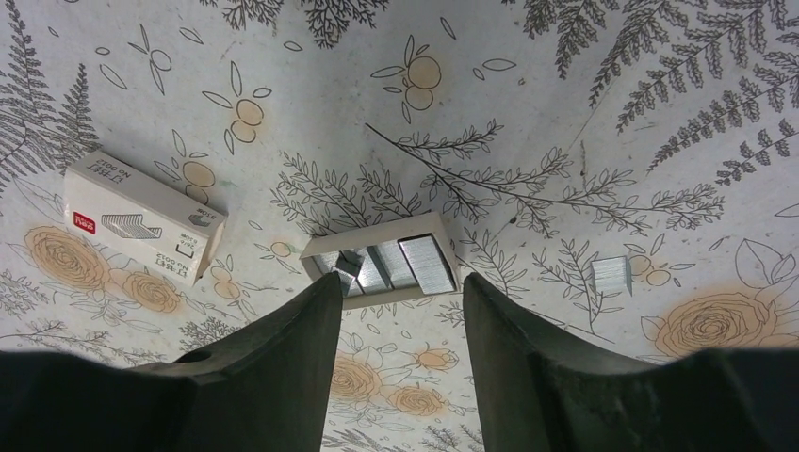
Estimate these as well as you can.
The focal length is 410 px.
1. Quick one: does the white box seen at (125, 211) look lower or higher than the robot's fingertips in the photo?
higher
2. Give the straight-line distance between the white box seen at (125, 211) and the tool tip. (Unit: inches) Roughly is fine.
4
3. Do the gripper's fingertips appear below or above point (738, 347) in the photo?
above
